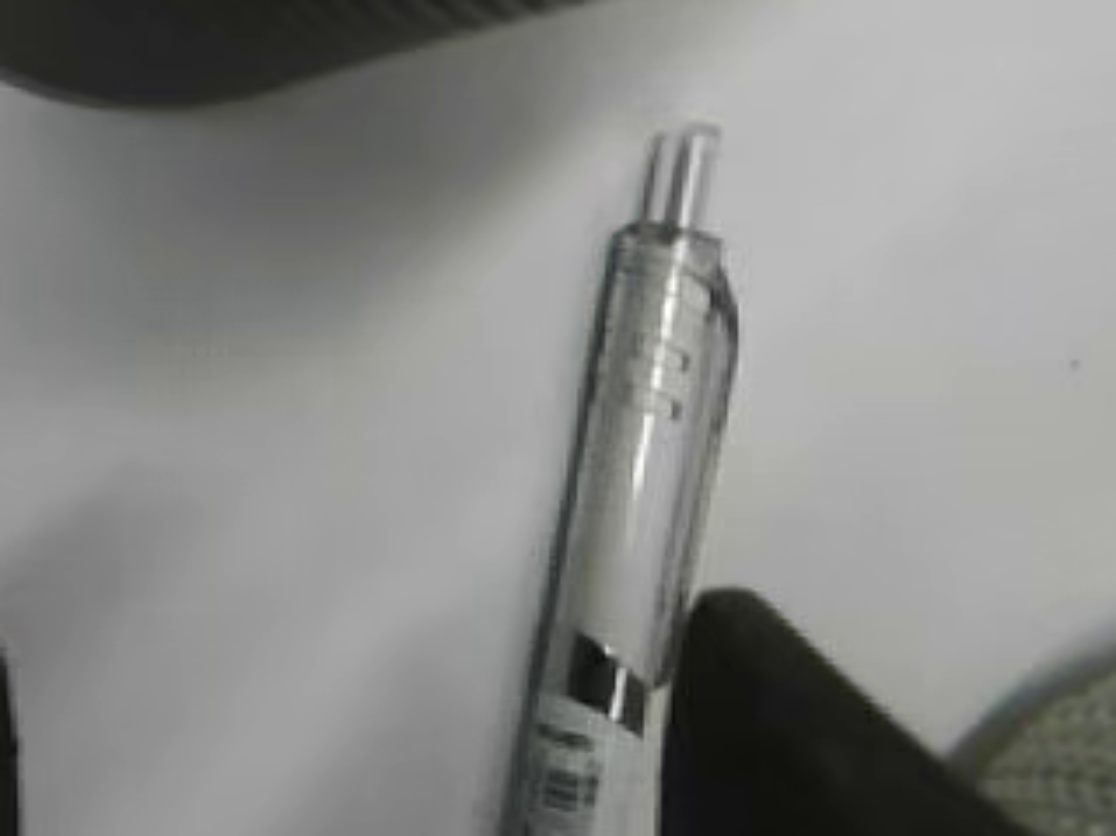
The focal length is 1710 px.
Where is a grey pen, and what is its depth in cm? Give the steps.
Pixel: (659, 383)
Edge pixels: (530, 698), (643, 719)
Span in the image = sqrt((643 - 530)**2 + (719 - 698)**2) = 115 px
Physical span ~ 1.2 cm
Depth = focal length * physical span / span in the image = 1710 * 1.2 / 115 = 17.8 cm
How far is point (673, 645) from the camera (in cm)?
17.8
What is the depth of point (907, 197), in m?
0.18
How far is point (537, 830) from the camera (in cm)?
17.5
